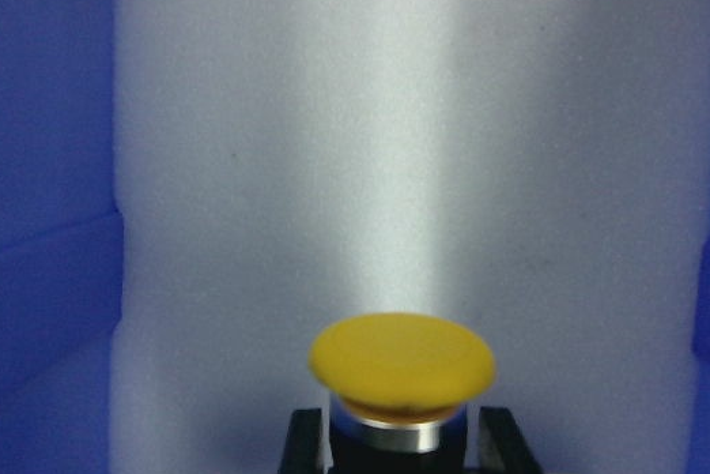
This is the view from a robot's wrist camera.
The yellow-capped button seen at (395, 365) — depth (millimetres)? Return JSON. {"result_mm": 139}
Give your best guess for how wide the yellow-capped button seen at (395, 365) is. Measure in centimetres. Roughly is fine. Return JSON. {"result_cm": 4}
